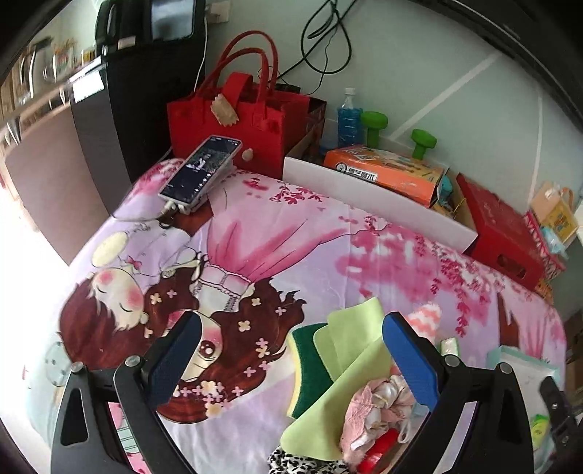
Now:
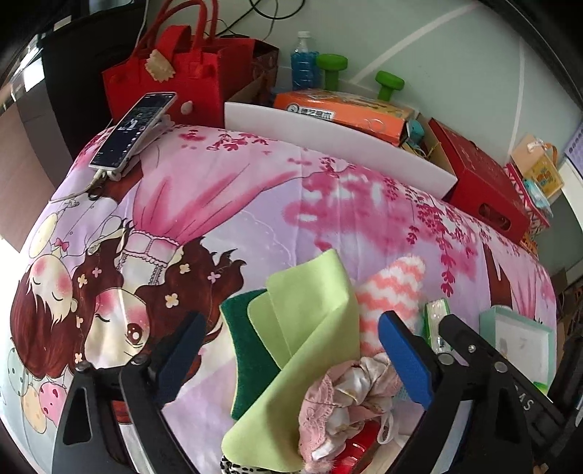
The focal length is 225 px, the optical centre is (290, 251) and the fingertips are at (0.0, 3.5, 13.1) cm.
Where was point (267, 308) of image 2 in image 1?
[327, 337]
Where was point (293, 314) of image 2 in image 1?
[345, 343]
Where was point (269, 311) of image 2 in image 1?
[328, 339]
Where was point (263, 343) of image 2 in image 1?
[323, 362]
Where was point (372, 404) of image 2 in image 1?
[397, 410]
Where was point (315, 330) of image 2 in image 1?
[360, 355]
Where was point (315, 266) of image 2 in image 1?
[362, 308]
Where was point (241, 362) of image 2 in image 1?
[304, 375]
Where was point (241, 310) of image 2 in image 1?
[308, 337]
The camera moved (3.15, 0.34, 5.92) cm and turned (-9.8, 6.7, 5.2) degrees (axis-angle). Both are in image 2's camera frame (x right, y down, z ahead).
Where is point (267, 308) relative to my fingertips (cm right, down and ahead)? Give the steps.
In image 1: (327, 337)
Lens distortion: too large to triangulate
Depth by eye: about 14.7 cm
Right of the camera = (x - centre x) * depth / focal length = (267 - 290) * 14.7 / 225 = -1.5 cm
Down from the camera = (y - centre y) * depth / focal length = (308 - 251) * 14.7 / 225 = 3.7 cm
Offset = (right, down, depth) - fingertips = (-1.5, 3.7, 14.7) - (0.0, 3.5, 13.1) = (-1.5, 0.2, 1.6) cm
Is that point where the fingertips would close? no
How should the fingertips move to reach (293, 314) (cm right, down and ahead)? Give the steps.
In image 1: (345, 343)
Lens distortion: too large to triangulate
Depth by eye: about 14.7 cm
Right of the camera: about 0.2 cm
Down from the camera: about 4.3 cm
Offset = (right, down, depth) - fingertips = (0.2, 4.3, 14.7) - (0.0, 3.5, 13.1) = (0.2, 0.8, 1.6) cm
Is that point where the fingertips would close? maybe
